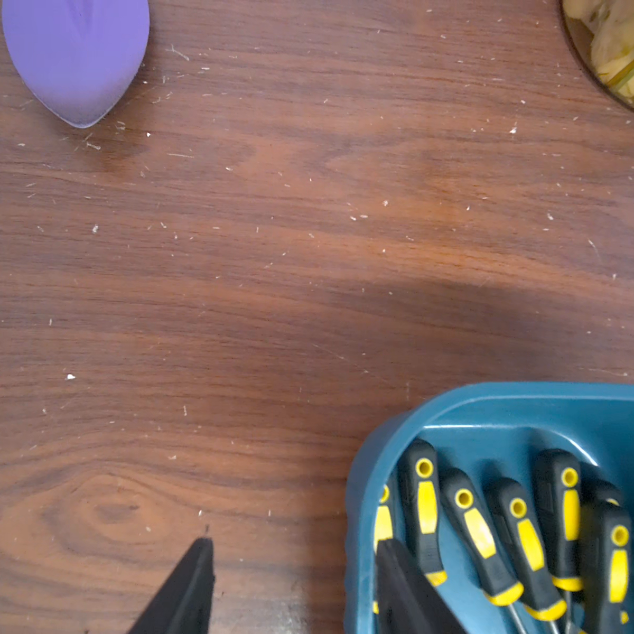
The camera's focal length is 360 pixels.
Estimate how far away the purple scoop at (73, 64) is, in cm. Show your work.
True size: about 6.1 cm
Edge pixels: (13, 64), (140, 64)
Size in pixels = 140 - 13 = 127 px
Depth = focal length * true size / size in pixels = 360 * 6.1 / 127 = 17.3 cm
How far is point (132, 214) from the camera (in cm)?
18.5
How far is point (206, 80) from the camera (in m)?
0.199
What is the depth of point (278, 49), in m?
0.206
